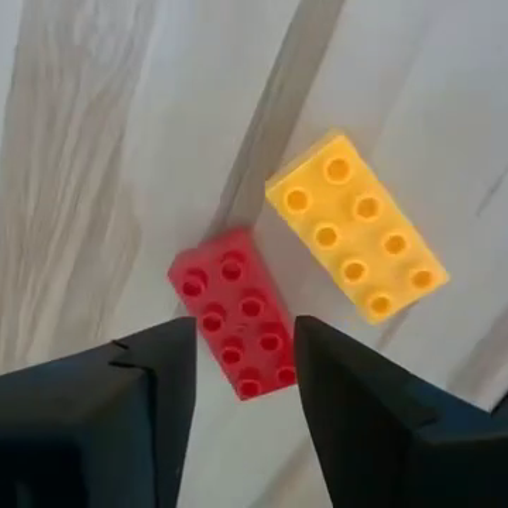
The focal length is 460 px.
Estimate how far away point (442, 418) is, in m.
0.061
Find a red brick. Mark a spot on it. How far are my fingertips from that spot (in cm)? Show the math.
Where the fingertips would meet: at (244, 337), depth: about 11.0 cm
Red brick: at (233, 318), depth: about 17.5 cm
Forward = object depth - fingertip depth = 17.5 - 11.0 = 6.5 cm
Right of the fingertips: about 0.2 cm
Down from the fingertips: about 0.4 cm
Total distance = sqrt(forward^2 + right^2 + down^2) = sqrt(6.5^2 + 0.2^2 + 0.4^2) = 6.5 cm
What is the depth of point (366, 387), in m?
0.069
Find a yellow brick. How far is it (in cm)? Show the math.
Pixel: (356, 226)
Opposite edges: (299, 157), (410, 305)
Size in the image = sqrt((410 - 299)^2 + (305 - 157)^2) = 185 px
Real size: about 7.1 cm
Distance = focal length * real size / size in the image = 460 * 7.1 / 185 = 17.7 cm
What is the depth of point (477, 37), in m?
0.152
